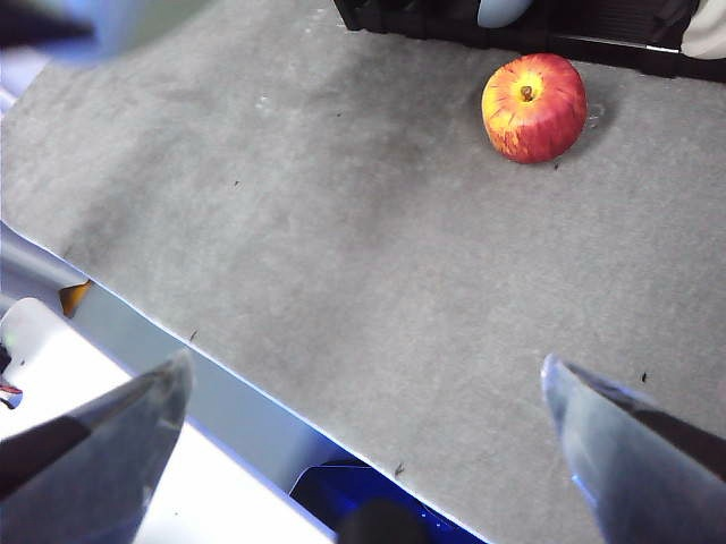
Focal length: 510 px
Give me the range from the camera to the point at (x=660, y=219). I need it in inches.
13.4 in
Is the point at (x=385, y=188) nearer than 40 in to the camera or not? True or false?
true
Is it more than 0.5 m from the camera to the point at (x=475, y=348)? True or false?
false
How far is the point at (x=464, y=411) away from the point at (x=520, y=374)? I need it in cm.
4.4 cm
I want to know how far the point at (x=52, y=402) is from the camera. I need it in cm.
47.6 cm
